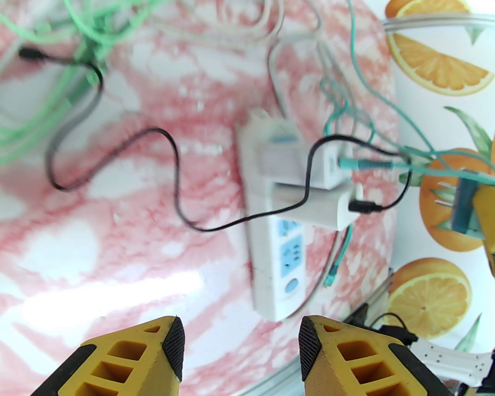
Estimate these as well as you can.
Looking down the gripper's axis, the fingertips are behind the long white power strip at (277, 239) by 4.7in.
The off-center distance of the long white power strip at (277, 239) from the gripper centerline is 1.6in to the right.
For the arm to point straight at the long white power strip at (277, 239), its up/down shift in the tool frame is 1.9in down.
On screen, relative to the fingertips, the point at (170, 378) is lower.
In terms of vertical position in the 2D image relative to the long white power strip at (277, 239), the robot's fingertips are further down.
